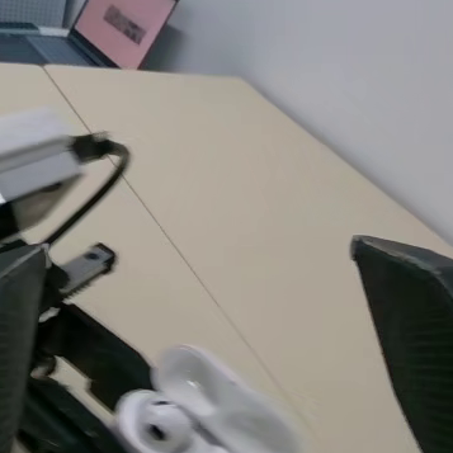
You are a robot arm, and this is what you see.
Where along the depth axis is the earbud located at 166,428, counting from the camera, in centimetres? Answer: 15.6
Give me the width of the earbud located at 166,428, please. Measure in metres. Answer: 0.018
